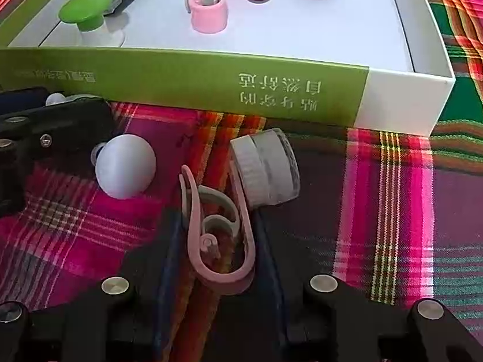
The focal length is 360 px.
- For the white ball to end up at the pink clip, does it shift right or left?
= right
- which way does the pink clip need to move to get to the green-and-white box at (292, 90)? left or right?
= right
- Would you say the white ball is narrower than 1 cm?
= No.
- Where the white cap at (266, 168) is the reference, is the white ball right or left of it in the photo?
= left
